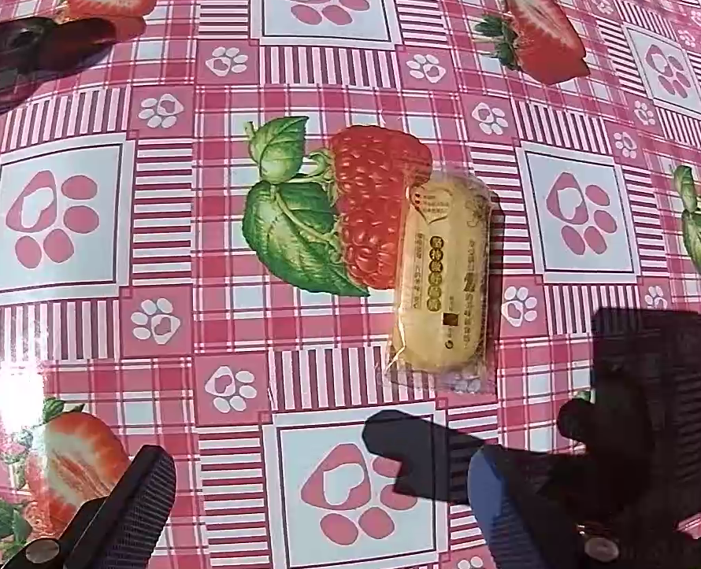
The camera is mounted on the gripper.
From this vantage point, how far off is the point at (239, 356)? ~185 millimetres
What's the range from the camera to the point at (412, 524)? ~186 millimetres
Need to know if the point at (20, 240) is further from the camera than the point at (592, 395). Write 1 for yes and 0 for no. 0
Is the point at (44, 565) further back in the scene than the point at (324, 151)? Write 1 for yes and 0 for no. 0
